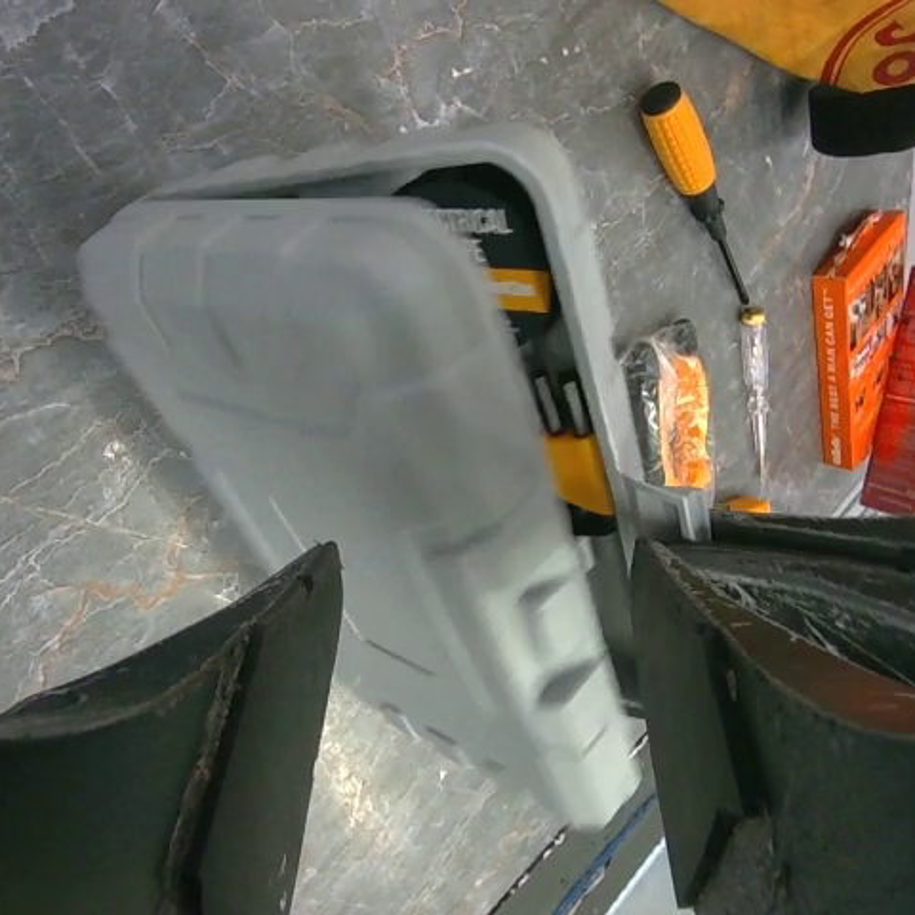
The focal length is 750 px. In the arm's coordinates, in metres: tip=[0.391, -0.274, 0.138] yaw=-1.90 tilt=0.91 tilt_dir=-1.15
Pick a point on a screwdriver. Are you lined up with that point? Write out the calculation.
Screwdriver: pixel (670, 119)
Spot straight below the gripper: (483, 558)
Error right in the picture: about 0.212 m
Error up in the picture: about 0.109 m
Picture right, in the arm's axes = (cos(yaw), sin(yaw)) = (cos(-1.90), sin(-1.90)) = (-0.323, -0.946)
Picture up, in the arm's axes = (-sin(yaw), cos(yaw)) = (0.946, -0.323)
Move = error right * picture right + error up * picture up = 0.212 * (-0.323, -0.946) + 0.109 * (0.946, -0.323) = (0.035, -0.236) m
Target = tip + move = (0.391, -0.274) + (0.035, -0.236) = (0.426, -0.510) m
Distance to move = sqrt(0.035^2 + (-0.236)^2) = 0.239 m
Lined up (within 0.02 m)? 0.239 >= 0.02, so no
